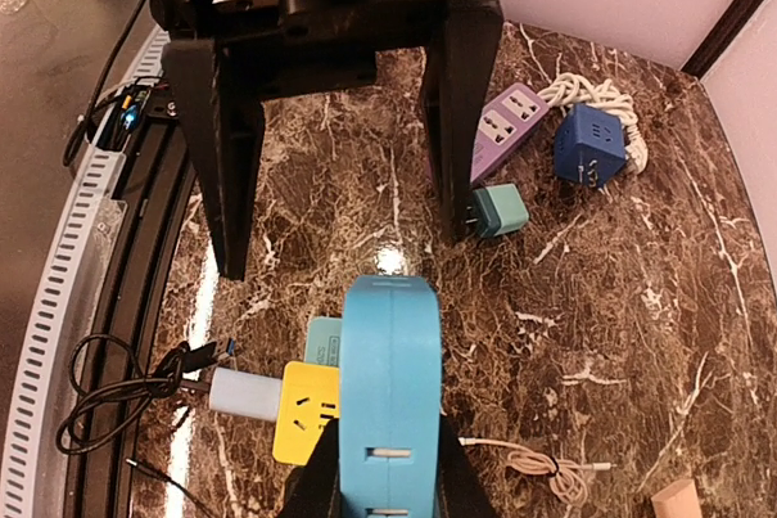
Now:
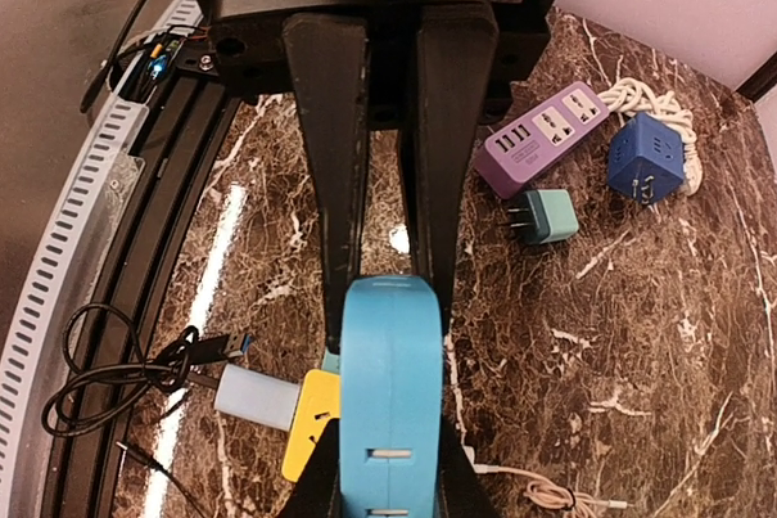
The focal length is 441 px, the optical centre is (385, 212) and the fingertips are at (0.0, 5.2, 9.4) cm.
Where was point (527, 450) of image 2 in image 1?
[507, 427]
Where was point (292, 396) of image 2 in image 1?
[276, 389]
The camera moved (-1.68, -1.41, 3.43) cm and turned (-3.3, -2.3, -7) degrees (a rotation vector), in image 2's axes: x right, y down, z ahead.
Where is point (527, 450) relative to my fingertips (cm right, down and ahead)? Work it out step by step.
Match in image 1: (507, 427)
Lens distortion: too large to triangulate
Depth ≈ 28.9 cm
Right of the camera ≈ 10.7 cm
Down from the camera ≈ 18.0 cm
Offset = (right, down, depth) − fingertips = (10.7, 18.0, 28.9) − (0.0, 5.2, 9.4) = (10.7, 12.8, 19.5) cm
Would the fingertips close on that exact spot? no
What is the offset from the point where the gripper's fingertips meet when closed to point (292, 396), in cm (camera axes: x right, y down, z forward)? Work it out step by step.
Match in image 1: (276, 389)
Lens distortion: noticeable, but triangulation still works here
Without the rotation = (276, 389) rotated by (3.3, 2.3, 7) degrees = (278, 346)
Shift in y = 346 − 396 = -50 px
Pixels from centre = 346 − 212 = 134 px
Depth = (focal length × move down − pixels from centre × move ahead) / shift = (441 × (-1.41) − 134 × 3.43) / (-50) = (-621.81 − 459.62) / (-50) = -1081.43 / (-50) = 21.6 cm
Right of the camera ≈ -5.0 cm
Down from the camera ≈ 9.7 cm
Offset = (right, down, depth) − fingertips = (-5.0, 9.7, 21.6) − (0.0, 5.2, 9.4) = (-5.0, 4.5, 12.2) cm
Would the fingertips close on that exact spot? no
